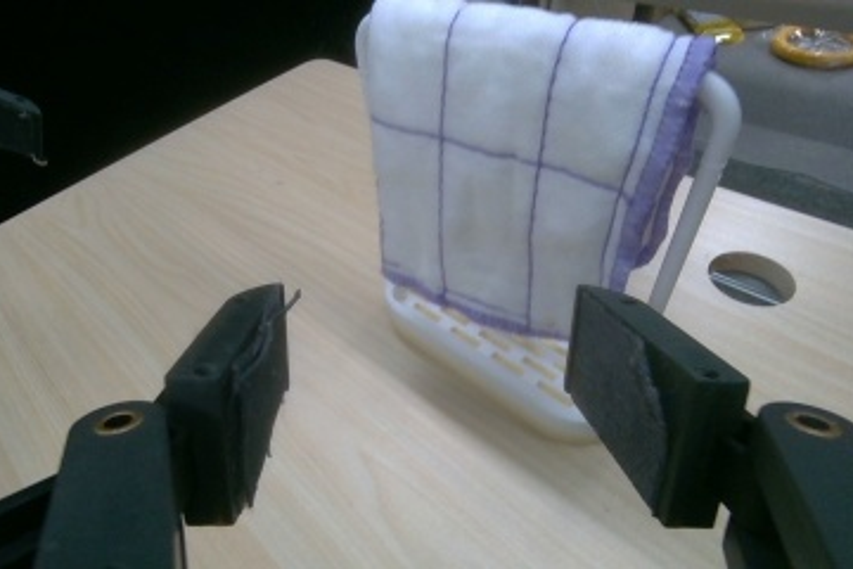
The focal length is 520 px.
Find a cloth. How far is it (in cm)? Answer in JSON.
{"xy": [534, 100], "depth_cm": 17.8}
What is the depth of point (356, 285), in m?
0.38
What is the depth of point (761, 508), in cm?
6.2
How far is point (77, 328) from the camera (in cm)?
38.9
